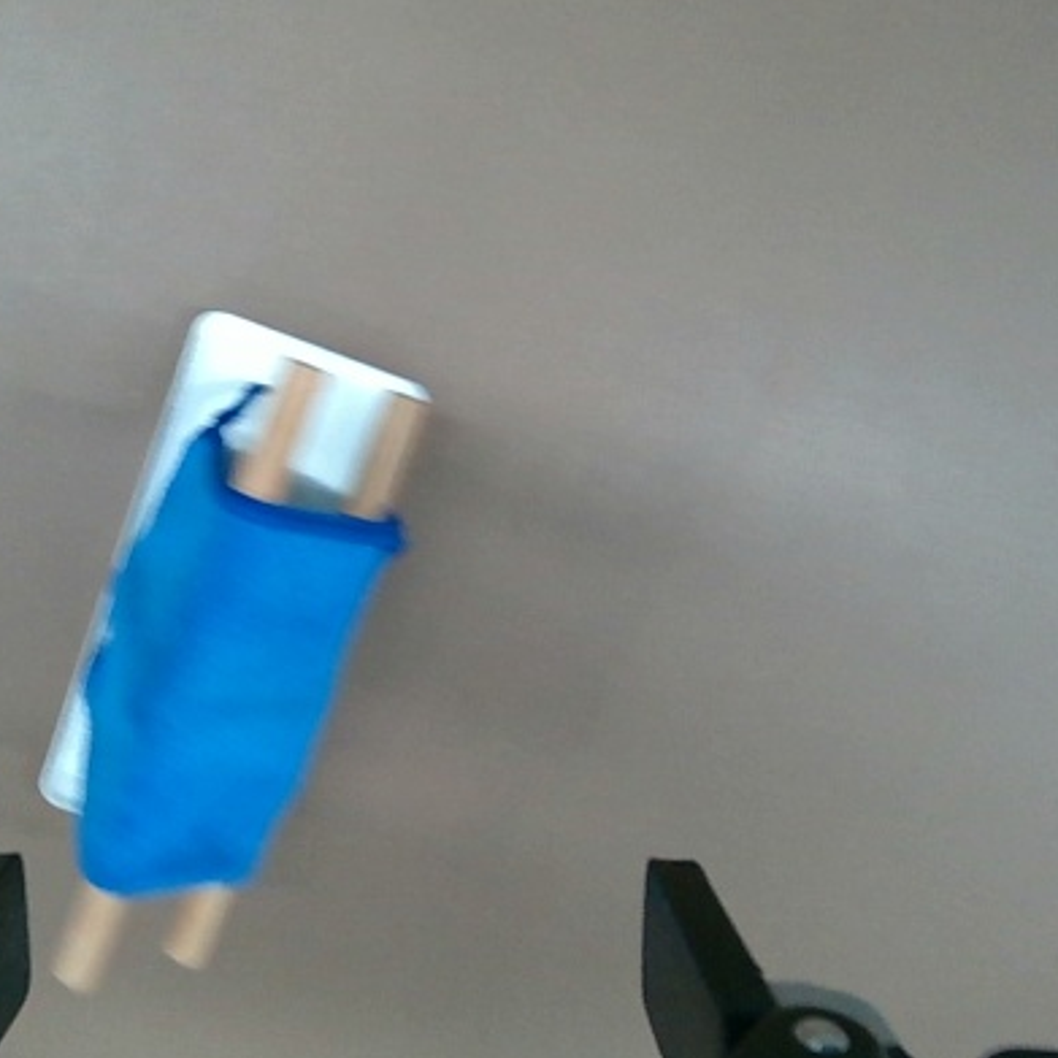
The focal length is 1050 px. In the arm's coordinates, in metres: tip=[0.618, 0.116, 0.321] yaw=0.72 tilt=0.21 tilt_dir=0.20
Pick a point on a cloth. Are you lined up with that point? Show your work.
Cloth: at (239, 596)
Going straight down, the gripper lands at: (265, 606)
Error right in the image ≈ -0.009 m
Error up in the image ≈ 0.004 m
Image right, in the arm's axes = (cos(yaw), sin(yaw)) = (cos(0.72), sin(0.72)) = (0.752, 0.659)
Image up, in the arm's axes = (-sin(yaw), cos(yaw)) = (-0.659, 0.752)
Move = error right * image right + error up * image up = -0.009 * (0.752, 0.659) + 0.004 * (-0.659, 0.752) = (-0.009, -0.003) m
Goal = tip + move = (0.618, 0.116) + (-0.009, -0.003) = (0.609, 0.113) m
Length of the move = sqrt((-0.009)^2 + (-0.003)^2) = 0.009 m
Lined up (within 0.02 m)? 0.009 < 0.02, so yes
